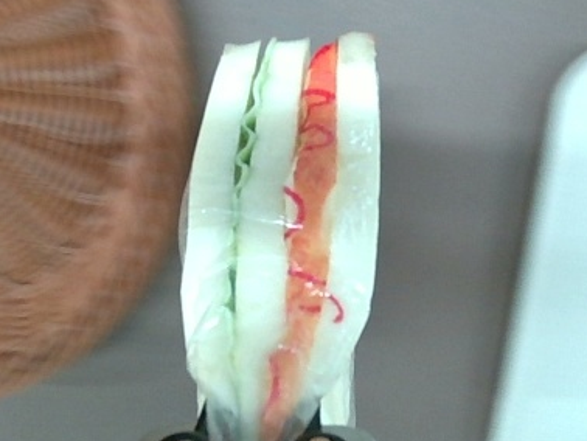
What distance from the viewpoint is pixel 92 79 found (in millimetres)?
278

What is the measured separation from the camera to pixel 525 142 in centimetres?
29.1

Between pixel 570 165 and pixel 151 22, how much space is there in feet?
0.677

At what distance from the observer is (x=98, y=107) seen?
0.923 ft

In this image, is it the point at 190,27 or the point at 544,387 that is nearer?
the point at 190,27

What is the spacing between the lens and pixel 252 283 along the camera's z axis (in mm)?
140

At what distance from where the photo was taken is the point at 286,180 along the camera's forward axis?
0.153 m

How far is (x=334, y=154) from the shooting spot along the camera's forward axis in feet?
0.517

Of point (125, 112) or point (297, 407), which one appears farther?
point (125, 112)

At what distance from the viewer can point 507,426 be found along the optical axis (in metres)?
0.335

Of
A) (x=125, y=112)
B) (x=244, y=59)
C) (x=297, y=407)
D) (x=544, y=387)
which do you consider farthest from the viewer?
(x=544, y=387)

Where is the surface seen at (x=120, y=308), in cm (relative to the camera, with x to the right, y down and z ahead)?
(-7.6, 3.8, 26.7)

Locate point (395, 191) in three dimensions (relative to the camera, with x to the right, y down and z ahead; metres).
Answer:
(0.051, -0.015, 0.302)

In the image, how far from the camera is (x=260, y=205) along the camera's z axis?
149 millimetres

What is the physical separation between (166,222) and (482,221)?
0.514ft

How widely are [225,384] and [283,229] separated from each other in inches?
1.50

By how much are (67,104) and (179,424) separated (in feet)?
0.614

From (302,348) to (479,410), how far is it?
23.9cm

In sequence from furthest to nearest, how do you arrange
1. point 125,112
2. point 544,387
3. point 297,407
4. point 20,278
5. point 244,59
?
point 544,387
point 20,278
point 125,112
point 244,59
point 297,407

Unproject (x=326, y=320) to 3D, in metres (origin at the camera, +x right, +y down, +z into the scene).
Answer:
(0.008, 0.023, 0.137)

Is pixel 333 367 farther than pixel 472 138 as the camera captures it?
No

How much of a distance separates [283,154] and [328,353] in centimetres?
5.4

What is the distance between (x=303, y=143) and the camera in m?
0.161
